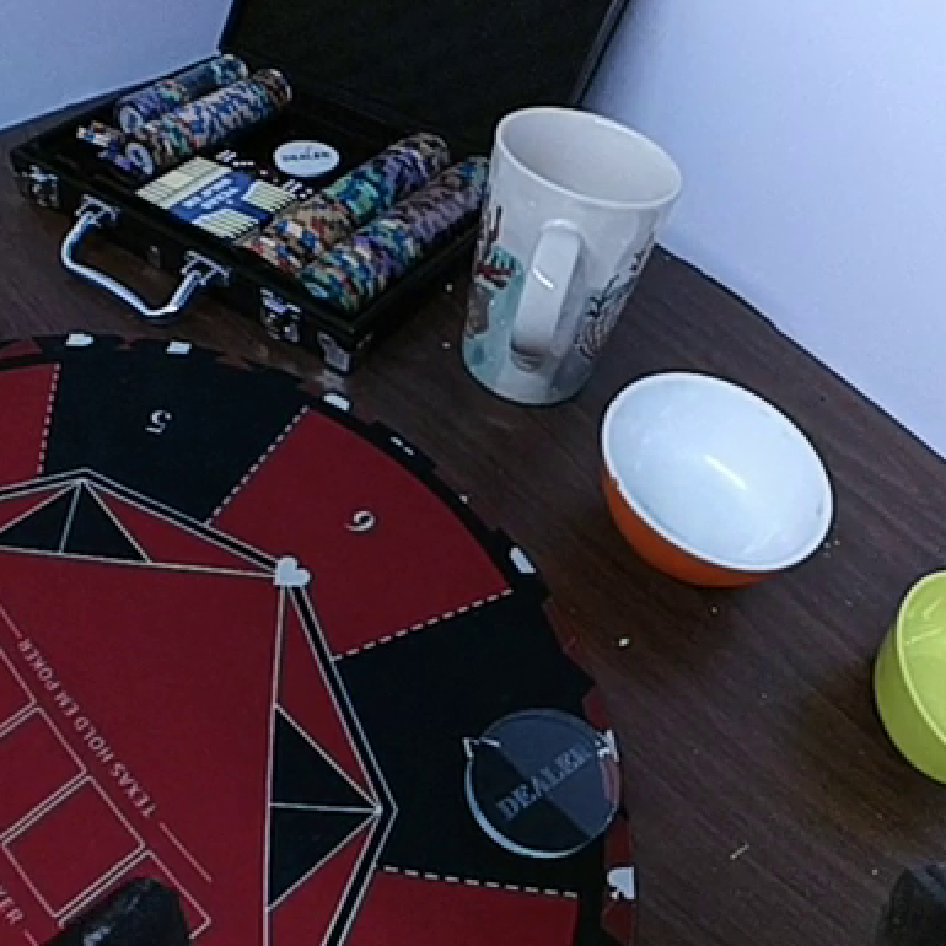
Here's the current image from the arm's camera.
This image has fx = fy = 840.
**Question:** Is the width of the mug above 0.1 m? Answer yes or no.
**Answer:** No.

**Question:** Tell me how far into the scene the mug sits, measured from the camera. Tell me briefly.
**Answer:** Estimated at 0.413 m.

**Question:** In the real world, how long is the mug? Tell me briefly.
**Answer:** About 0.158 m, I think.

